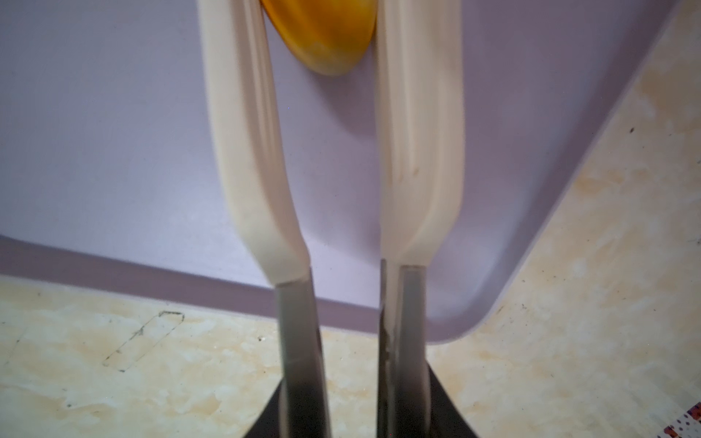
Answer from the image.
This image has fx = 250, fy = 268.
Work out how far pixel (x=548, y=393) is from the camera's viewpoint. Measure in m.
Around 0.214 meters.

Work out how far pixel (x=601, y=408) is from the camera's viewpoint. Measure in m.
Around 0.236 meters.

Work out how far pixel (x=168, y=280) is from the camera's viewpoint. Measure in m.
Around 0.120 meters.

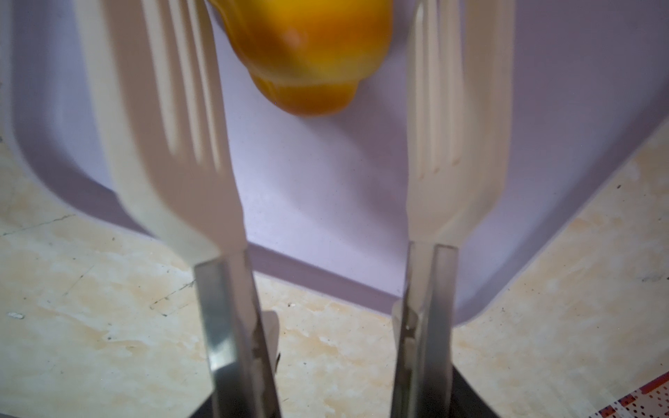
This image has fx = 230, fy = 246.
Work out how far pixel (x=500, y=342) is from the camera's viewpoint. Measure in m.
Around 0.215 meters.

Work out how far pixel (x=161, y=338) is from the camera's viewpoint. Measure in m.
Around 0.163 meters.

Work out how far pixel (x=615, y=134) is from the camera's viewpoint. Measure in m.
Around 0.133 meters.

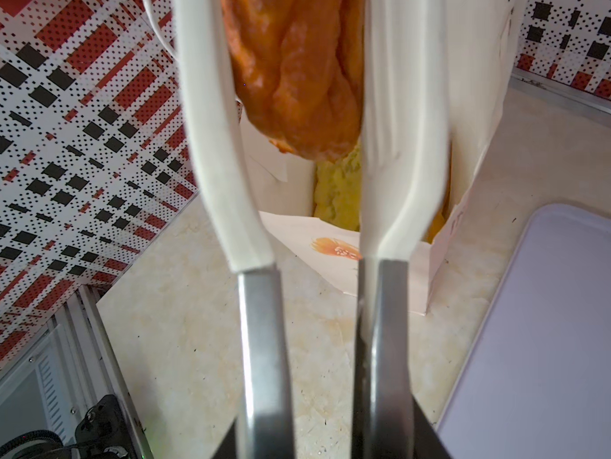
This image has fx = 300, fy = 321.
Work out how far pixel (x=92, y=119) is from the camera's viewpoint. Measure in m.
Around 0.460 meters.

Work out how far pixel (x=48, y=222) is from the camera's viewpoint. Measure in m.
Around 0.511 meters.

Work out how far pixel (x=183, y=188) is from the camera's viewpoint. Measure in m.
Around 0.626 meters.

